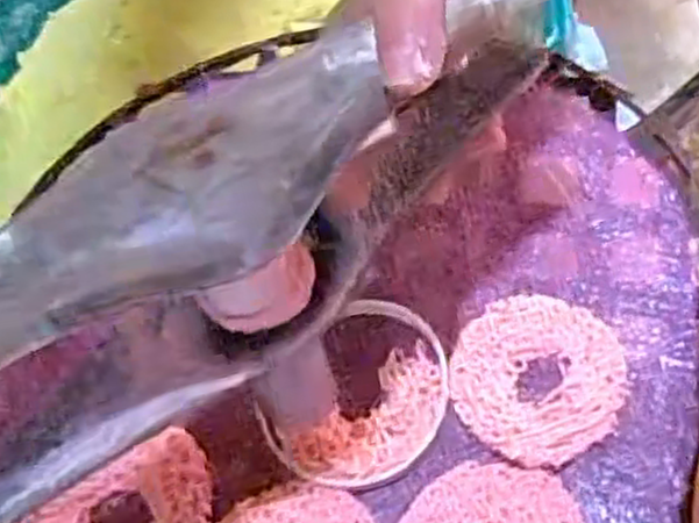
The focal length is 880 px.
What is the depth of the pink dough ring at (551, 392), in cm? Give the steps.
Opposite edges: (448, 382), (630, 382)
Actual size ≈ 8.3 cm
Size in the image = 630 - 448 = 182 px
Distance from the camera = focal length * actual size / size in the image = 880 * 8.3 / 182 = 40.1 cm
